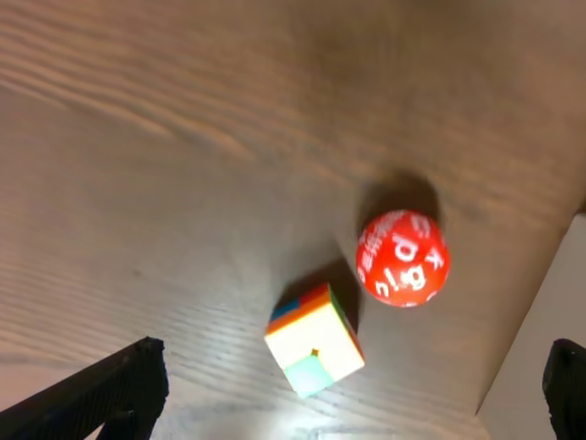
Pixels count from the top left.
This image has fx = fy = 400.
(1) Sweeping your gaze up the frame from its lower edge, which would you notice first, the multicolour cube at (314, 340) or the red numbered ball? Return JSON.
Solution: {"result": "the multicolour cube"}
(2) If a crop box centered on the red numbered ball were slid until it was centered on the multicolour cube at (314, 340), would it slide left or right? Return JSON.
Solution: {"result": "left"}
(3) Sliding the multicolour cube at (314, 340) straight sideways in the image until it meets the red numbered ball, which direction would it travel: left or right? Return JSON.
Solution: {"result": "right"}
